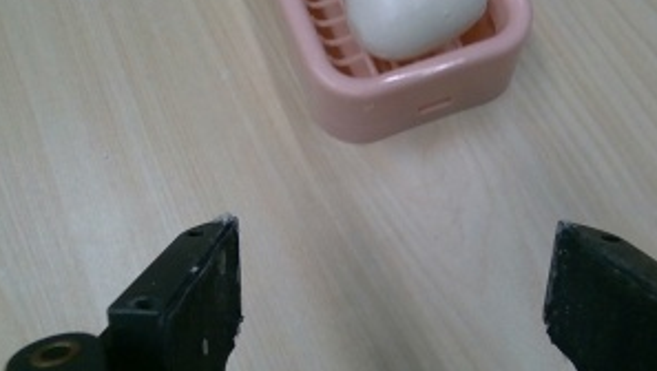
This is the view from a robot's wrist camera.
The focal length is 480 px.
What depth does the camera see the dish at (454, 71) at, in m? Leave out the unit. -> 0.171
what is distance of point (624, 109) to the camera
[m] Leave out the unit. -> 0.192
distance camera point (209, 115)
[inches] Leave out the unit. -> 8.0
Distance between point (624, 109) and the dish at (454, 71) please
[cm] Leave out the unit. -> 7.9
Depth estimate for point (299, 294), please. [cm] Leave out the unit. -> 17.4
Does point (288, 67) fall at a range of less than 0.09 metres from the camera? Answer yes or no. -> No.
